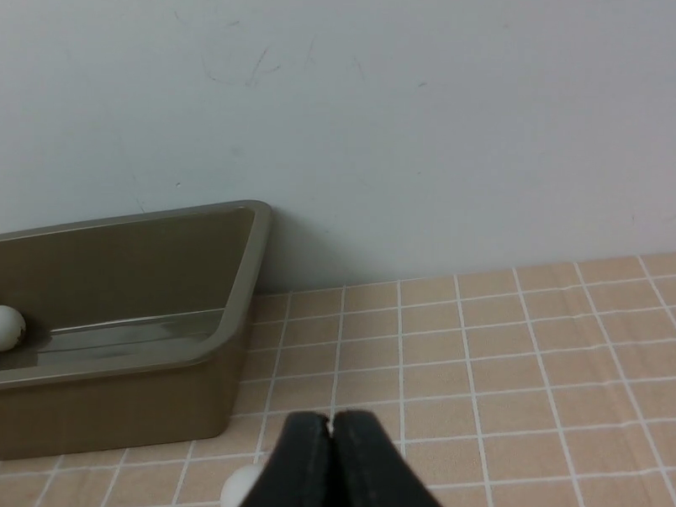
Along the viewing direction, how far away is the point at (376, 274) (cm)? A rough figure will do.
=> The camera is 67 cm from the point at (376, 274).
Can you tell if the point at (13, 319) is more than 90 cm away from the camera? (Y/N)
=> N
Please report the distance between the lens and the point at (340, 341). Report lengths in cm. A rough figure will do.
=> Roughly 59 cm.
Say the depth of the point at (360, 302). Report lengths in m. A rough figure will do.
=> Maybe 0.64 m.
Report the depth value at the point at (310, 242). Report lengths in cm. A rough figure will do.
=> Roughly 66 cm.
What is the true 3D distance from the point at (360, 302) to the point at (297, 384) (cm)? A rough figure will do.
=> Roughly 11 cm.
